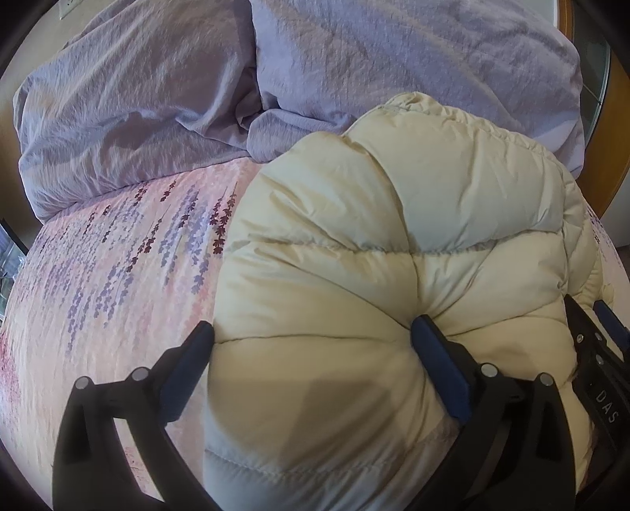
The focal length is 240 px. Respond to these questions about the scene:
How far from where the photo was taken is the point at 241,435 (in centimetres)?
6.4

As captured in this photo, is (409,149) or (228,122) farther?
(228,122)

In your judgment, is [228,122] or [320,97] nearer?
[320,97]

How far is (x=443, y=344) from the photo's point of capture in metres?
0.08

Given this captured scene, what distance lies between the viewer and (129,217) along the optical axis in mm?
231

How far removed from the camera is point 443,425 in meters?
0.07

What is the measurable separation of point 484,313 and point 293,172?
0.11 m

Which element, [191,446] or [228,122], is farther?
[228,122]

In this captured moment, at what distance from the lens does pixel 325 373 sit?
0.08 meters

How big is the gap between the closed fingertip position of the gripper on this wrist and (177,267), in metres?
0.13

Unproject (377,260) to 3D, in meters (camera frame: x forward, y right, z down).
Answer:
(0.097, 0.026, 0.002)

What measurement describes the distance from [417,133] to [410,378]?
0.337ft

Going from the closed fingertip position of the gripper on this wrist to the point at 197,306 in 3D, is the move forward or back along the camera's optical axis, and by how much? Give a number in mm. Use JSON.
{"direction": "forward", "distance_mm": 29}

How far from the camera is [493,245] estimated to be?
9.5 centimetres

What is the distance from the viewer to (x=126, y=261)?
0.622 feet

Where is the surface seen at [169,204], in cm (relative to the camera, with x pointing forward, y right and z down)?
(23.5, -16.3, -5.9)

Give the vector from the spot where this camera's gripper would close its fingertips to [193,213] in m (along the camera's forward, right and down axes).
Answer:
(0.090, -0.120, -0.079)

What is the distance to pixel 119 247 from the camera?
202mm

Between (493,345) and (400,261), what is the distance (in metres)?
0.06

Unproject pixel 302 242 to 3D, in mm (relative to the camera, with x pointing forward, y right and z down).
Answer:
(100, -5, -6)

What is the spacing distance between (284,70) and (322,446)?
0.936 feet

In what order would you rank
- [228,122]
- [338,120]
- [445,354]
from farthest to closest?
1. [228,122]
2. [338,120]
3. [445,354]

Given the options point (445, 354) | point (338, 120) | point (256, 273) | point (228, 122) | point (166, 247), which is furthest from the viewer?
point (228, 122)

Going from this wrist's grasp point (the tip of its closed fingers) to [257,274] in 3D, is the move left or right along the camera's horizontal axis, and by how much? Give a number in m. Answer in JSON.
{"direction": "left", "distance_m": 0.023}

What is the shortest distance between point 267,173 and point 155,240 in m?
0.16

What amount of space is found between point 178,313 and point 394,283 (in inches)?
5.91

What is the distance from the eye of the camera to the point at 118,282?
0.17m
